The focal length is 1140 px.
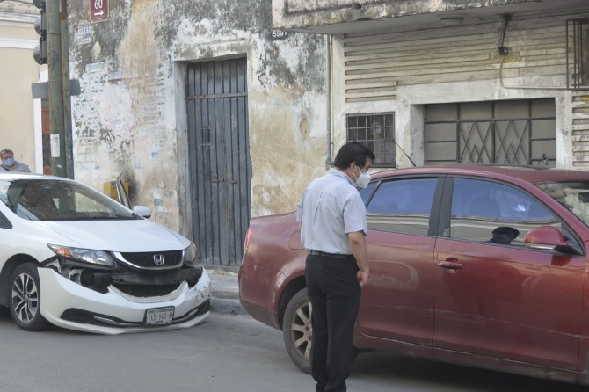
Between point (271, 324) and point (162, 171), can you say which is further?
point (162, 171)

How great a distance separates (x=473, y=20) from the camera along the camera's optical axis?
42.9ft

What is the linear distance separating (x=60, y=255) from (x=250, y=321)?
2286 millimetres

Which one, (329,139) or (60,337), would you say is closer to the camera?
(60,337)

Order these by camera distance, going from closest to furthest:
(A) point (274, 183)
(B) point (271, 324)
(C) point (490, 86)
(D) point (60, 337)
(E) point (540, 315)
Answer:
1. (E) point (540, 315)
2. (B) point (271, 324)
3. (D) point (60, 337)
4. (C) point (490, 86)
5. (A) point (274, 183)

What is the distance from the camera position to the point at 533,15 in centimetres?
1254

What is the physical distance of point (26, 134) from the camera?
31.1m

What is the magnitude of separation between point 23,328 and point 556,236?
5746mm

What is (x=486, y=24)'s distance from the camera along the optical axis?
513 inches

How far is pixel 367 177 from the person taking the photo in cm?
744

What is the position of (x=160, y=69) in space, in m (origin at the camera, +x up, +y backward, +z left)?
(1.89, -17.26, 2.01)

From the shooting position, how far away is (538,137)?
12873mm

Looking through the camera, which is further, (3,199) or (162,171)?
(162,171)

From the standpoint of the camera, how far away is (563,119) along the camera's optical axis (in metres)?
12.4

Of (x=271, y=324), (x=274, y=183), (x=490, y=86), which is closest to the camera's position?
(x=271, y=324)

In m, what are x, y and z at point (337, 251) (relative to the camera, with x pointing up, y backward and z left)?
(-0.35, -7.10, -0.27)

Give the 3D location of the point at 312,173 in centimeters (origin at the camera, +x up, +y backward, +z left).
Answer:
(30, -1520, -24)

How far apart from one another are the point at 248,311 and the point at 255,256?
0.49m

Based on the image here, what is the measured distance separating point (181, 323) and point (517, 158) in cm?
455

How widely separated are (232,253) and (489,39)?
5.39 metres

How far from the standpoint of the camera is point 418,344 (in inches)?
304

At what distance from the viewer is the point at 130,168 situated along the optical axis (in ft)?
58.7

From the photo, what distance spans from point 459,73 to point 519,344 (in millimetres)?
6666
